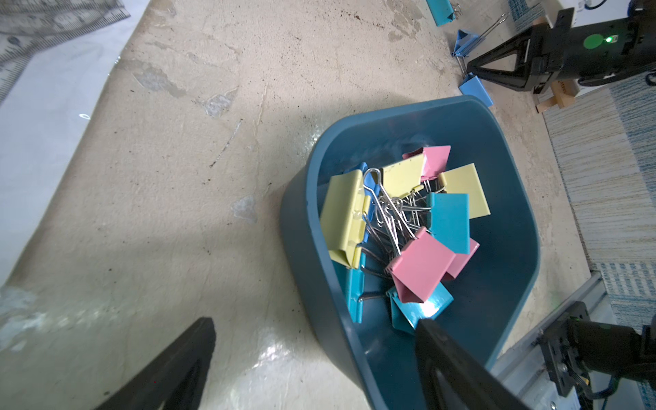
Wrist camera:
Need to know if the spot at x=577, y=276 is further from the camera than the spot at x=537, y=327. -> Yes
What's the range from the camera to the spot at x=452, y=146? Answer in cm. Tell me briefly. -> Maybe 23.9 centimetres.
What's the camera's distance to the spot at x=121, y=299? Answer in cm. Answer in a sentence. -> The spot at x=121, y=299 sits about 10.9 centimetres away.
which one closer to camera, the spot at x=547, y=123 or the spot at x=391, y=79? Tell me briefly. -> Going with the spot at x=391, y=79.
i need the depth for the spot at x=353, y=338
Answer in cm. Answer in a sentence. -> It's roughly 9.4 centimetres from the lens.
